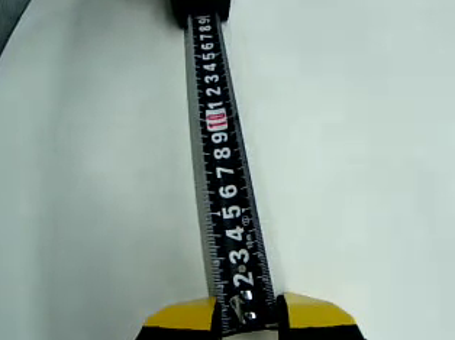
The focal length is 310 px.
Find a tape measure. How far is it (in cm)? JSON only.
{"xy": [234, 243], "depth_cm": 12.6}
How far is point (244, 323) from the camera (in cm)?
10.7
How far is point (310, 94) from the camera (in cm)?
17.8
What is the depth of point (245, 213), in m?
0.133
